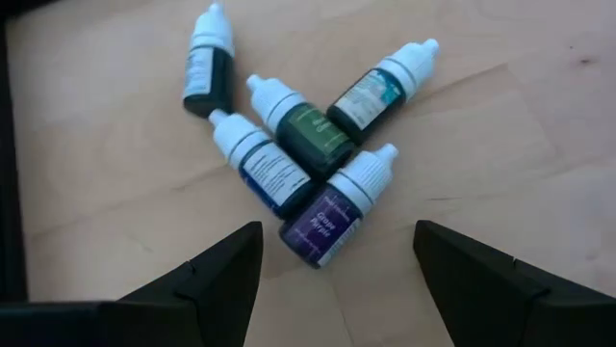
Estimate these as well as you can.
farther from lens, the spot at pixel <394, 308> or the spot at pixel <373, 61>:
the spot at pixel <373, 61>
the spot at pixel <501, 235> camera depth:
108mm
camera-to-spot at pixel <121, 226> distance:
124mm
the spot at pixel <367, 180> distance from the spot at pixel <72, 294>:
121mm
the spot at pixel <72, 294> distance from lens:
120mm
